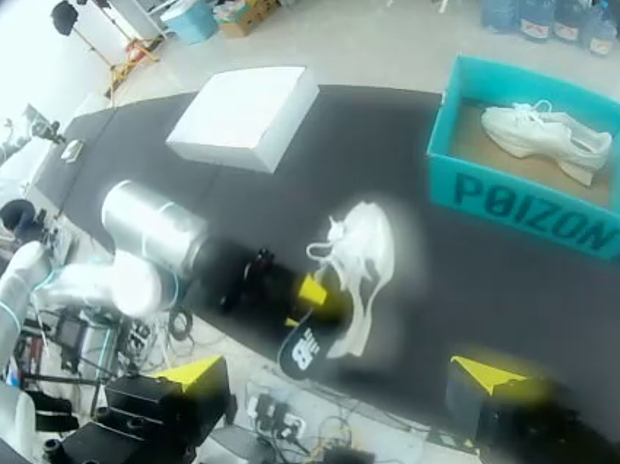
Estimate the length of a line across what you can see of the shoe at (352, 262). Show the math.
Real size ≈ 21.8 cm
Edges: (344, 218), (367, 335)
Apparent size = sqrt((367 - 344)^2 + (335 - 218)^2) = 119 px
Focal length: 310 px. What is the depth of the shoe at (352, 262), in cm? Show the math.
Depth = focal length * real size / apparent size = 310 * 21.8 / 119 = 56.8 cm
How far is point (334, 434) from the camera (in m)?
1.071
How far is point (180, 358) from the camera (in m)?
1.515
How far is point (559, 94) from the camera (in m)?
0.451
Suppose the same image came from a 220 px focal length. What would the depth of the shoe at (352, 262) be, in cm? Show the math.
Depth = focal length * real size / apparent size = 220 * 21.8 / 119 = 40.3 cm
